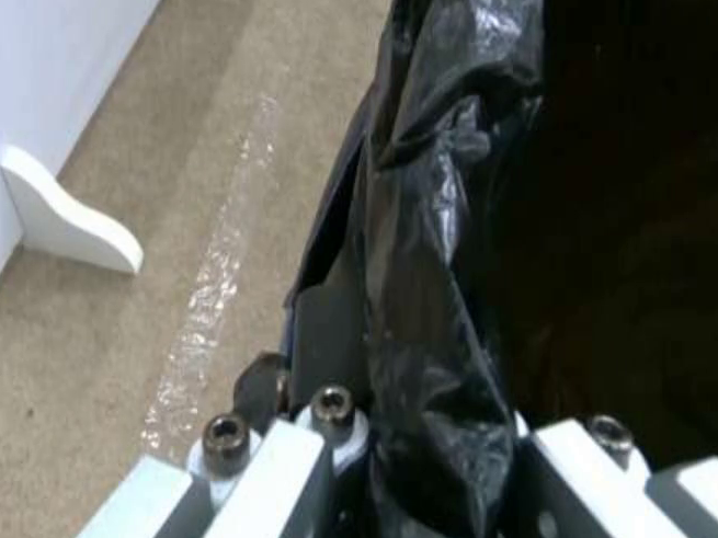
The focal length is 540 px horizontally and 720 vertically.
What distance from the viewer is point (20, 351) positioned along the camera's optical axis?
55.5cm

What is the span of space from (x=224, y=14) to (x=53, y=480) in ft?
2.00

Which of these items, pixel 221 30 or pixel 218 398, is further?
pixel 221 30

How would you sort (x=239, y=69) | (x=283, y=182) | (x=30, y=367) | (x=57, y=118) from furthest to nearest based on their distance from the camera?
1. (x=239, y=69)
2. (x=283, y=182)
3. (x=57, y=118)
4. (x=30, y=367)

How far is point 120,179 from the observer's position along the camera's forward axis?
2.249 feet

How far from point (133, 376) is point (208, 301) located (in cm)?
10.6

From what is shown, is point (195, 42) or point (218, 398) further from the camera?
point (195, 42)

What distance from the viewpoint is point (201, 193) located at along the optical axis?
69.6cm

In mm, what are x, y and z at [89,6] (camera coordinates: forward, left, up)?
(652, 340, 249)

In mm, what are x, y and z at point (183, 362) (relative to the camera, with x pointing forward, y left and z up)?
(580, 195, -77)

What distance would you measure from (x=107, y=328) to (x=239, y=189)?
21.8cm

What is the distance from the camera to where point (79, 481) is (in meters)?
0.50

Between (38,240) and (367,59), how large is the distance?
1.740ft

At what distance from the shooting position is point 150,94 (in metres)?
0.77

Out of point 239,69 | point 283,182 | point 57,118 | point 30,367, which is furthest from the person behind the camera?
point 239,69

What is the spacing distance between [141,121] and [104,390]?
0.32 metres

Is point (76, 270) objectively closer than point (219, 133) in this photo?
Yes

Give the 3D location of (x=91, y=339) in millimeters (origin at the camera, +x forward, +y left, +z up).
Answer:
(575, 298, -58)

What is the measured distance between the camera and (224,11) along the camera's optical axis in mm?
882

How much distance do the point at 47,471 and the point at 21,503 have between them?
30 millimetres

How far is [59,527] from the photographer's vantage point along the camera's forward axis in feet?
1.58

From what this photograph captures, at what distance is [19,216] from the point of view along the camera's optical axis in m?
0.58

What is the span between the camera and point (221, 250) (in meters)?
0.66
